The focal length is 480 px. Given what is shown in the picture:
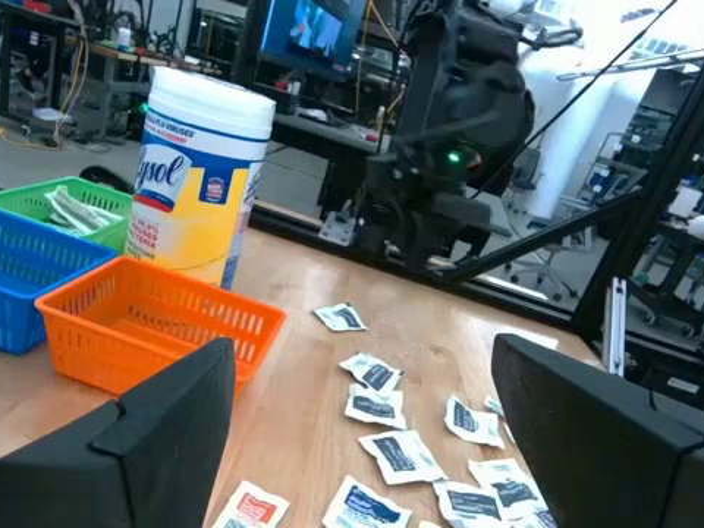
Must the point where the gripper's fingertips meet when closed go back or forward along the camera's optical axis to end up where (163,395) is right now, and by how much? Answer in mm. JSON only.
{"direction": "back", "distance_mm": 37}

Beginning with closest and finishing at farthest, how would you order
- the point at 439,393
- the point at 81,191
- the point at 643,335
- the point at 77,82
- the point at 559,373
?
the point at 559,373, the point at 439,393, the point at 81,191, the point at 643,335, the point at 77,82

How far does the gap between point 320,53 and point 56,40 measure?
3.07 meters

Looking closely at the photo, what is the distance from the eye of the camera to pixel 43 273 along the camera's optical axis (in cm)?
39.5

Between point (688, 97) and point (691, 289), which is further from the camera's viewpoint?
point (691, 289)

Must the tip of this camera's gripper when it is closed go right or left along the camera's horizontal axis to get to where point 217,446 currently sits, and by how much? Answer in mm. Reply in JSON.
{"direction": "left", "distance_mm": 28}

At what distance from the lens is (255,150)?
0.40 metres

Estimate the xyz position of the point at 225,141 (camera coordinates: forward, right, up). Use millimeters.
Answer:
(370, -101, 97)

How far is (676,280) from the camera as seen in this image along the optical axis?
3771 mm

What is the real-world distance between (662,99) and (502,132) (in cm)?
409.6

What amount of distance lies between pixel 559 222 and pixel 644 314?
3.78 metres

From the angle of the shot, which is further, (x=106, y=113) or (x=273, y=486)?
(x=106, y=113)

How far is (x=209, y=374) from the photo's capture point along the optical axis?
0.278 feet

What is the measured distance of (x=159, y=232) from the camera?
0.38 meters

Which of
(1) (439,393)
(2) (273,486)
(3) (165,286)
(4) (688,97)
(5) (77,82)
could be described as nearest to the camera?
(2) (273,486)

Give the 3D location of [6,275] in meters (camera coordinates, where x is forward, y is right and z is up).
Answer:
(0.396, -0.306, -0.010)

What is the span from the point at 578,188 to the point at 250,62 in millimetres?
3406

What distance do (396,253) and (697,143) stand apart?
435 mm

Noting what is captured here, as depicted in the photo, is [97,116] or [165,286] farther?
[97,116]

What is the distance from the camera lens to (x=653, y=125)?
3.78 m

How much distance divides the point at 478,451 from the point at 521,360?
334mm

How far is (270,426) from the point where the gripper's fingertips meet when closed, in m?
0.26

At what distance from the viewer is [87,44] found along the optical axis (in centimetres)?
334.7

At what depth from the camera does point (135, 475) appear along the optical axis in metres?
0.06

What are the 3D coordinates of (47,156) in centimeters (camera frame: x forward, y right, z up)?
(297.3, -200.3, 71.1)

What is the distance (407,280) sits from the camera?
0.75 meters

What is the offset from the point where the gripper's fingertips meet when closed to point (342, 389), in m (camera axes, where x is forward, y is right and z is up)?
(0.304, -0.011, -0.089)
